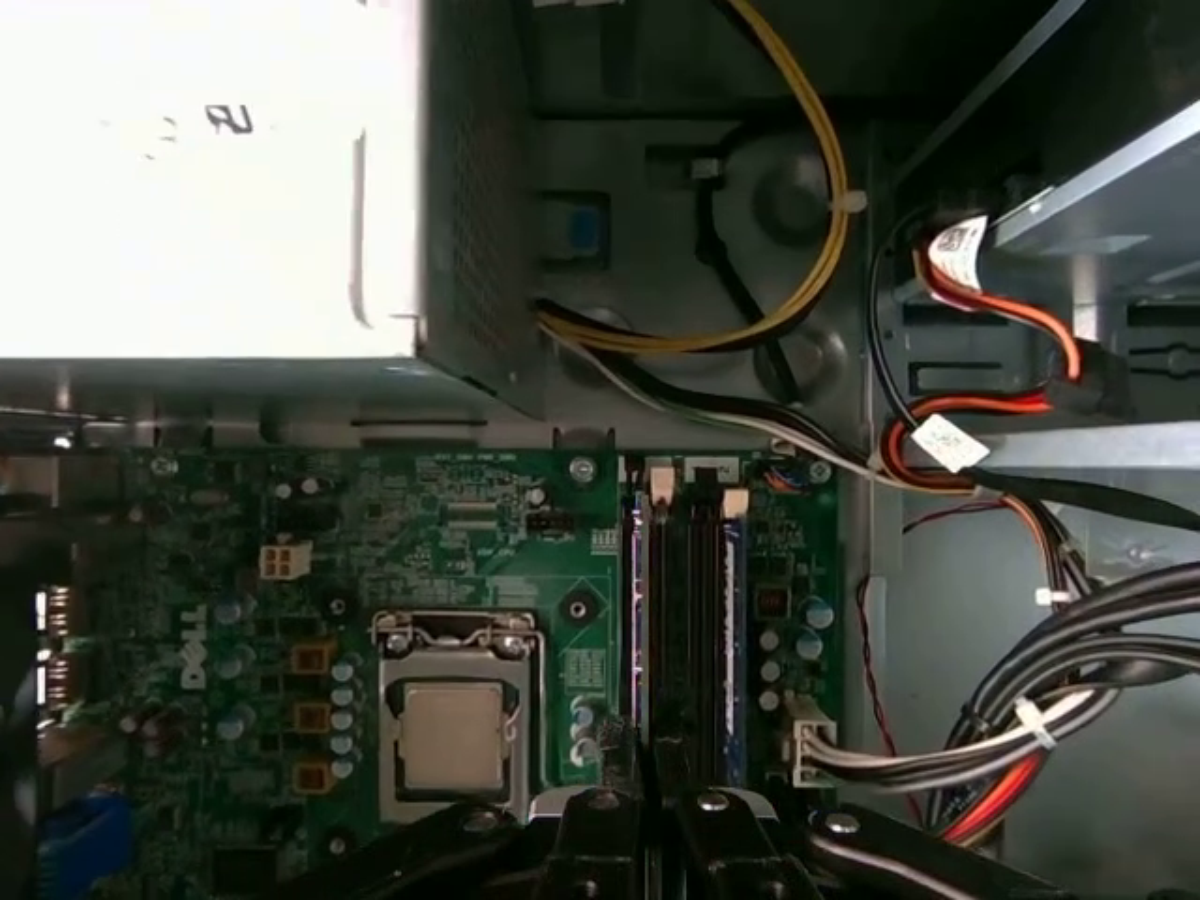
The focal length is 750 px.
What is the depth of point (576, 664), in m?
0.23
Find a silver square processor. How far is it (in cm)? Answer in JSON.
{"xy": [452, 730], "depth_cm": 22.5}
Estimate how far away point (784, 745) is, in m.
0.21
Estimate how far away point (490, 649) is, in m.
0.23
